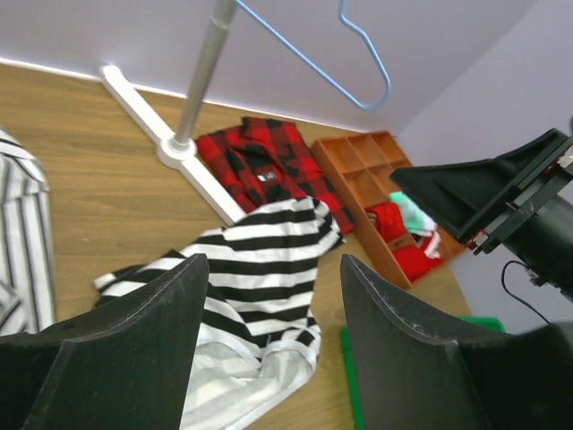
Estimate the distance from the fingertips to the pole. Answer in mm. Answer in a sentence.
Answer: The distance separating the pole from the fingertips is 347 millimeters.
